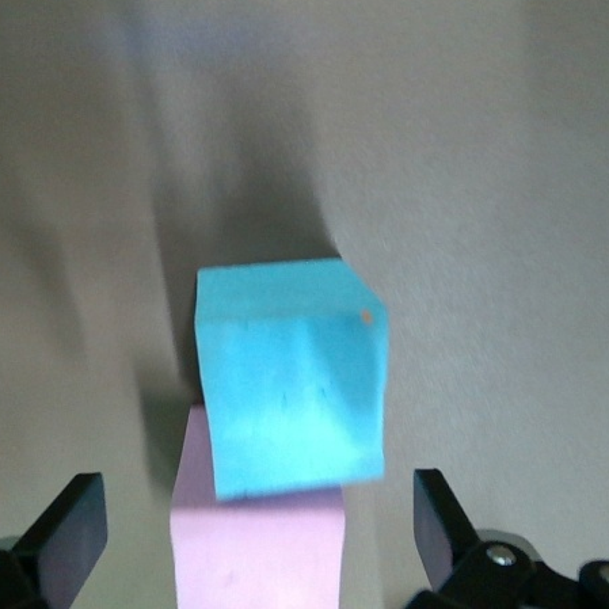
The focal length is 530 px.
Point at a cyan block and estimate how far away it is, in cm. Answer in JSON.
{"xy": [289, 334], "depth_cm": 16.0}
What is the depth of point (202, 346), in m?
0.157
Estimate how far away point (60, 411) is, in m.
0.231
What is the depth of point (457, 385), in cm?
23.7
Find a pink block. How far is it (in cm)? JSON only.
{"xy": [251, 554], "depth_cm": 17.8}
